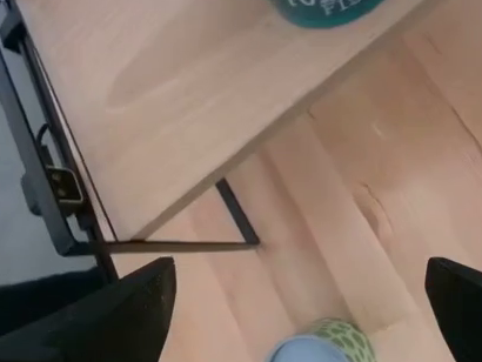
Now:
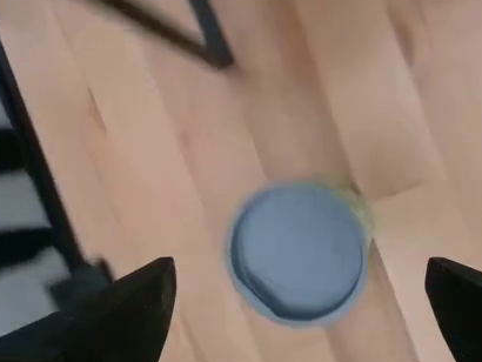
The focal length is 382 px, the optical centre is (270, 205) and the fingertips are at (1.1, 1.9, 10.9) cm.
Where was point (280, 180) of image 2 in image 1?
[300, 324]
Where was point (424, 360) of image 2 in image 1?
out of view
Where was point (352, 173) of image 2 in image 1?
[350, 312]
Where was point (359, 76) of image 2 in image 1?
[343, 243]
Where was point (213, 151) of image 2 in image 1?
[251, 304]
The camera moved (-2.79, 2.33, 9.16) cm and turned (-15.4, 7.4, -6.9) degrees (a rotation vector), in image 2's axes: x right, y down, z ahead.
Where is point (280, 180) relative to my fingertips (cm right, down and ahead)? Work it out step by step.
Same point in image 1: (300, 324)
Lens distortion: small
Corrected for the turn = (300, 324) rotated by (15.4, -7.4, 6.9) degrees = (242, 217)
Shift in x = 242 - 280 = -38 px
Pixels from centre = 242 - 270 = -28 px
Depth = (focal length * move right - pixels from centre * move ahead) / shift = (382 * (-2.79) - (-28) * 9.16) / (-38) = (-1065.78 - (-256.48)) / (-38) = -809.3 / (-38) = 21.3 cm
Right of the camera = (x - centre x) * depth / focal length = (280 - 270) * 21.3 / 382 = 0.6 cm
Down from the camera = (y - centre y) * depth / focal length = (180 - 205) * 21.3 / 382 = -1.4 cm
Offset = (right, down, depth) - fingertips = (0.6, -1.4, 21.3) - (1.1, 1.9, 10.9) = (-0.5, -3.3, 10.4) cm
Between the fingers? no
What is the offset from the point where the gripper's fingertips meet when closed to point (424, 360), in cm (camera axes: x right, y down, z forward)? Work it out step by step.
Same point in image 1: out of view, so can't triangulate
Depth ≈ 20.7 cm
Right of the camera = (x - centre x) * depth / focal length = (424 - 270) * 20.7 / 382 = 8.3 cm
Down from the camera = (y - centre y) * depth / focal length = (360 - 205) * 20.7 / 382 = 8.4 cm
Offset = (right, down, depth) - fingertips = (8.3, 8.4, 20.7) - (1.1, 1.9, 10.9) = (7.2, 6.5, 9.8) cm
Between the fingers? no
